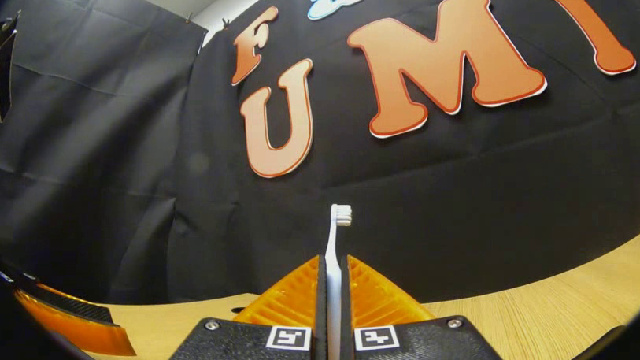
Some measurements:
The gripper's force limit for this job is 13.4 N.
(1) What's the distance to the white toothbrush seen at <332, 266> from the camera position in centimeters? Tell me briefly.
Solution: It's roughly 13.9cm from the lens.
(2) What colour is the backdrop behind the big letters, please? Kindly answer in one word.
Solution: Black
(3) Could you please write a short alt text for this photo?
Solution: A robot gripper holds a toothbrush upright in front of a black backdrop decorated with large letters.
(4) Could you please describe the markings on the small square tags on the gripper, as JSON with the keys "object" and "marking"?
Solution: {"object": "square tags on the gripper", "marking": "black and white marker pattern"}
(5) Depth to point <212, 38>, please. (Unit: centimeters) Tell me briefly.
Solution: Point <212, 38> sits about 87.4cm away.
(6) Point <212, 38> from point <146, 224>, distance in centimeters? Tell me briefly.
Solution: 90.0cm
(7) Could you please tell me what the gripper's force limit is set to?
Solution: 13.4 N
